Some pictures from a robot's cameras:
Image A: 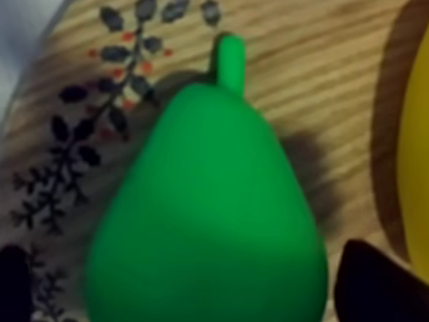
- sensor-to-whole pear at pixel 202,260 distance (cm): 10.3
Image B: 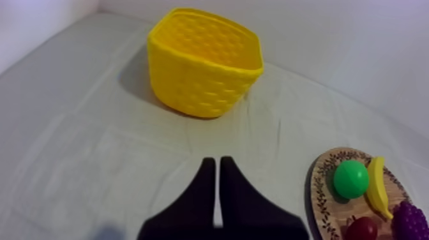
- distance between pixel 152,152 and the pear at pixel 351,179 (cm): 32.7
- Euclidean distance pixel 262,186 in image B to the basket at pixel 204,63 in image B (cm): 20.3
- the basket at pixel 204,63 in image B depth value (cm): 34.9
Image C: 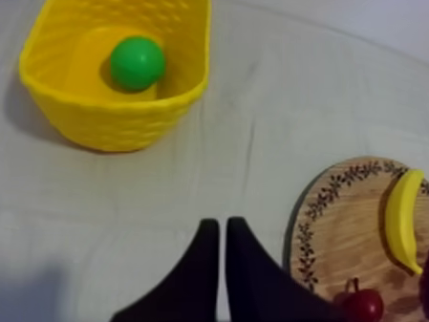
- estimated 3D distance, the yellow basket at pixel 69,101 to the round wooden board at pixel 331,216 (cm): 33.4
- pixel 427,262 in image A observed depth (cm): 15.0
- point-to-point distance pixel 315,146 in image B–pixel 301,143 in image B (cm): 3.5
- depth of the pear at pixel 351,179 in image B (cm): 36.1
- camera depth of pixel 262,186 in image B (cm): 36.5
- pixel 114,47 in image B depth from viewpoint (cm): 55.9
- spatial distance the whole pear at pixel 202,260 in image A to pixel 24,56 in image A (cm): 8.9
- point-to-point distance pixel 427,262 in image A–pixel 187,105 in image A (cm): 9.8
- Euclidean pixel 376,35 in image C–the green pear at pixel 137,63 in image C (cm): 52.0
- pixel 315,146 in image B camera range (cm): 47.4
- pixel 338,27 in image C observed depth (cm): 68.4
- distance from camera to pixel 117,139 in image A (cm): 14.5
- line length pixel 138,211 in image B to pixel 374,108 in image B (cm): 81.1
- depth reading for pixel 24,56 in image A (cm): 14.3
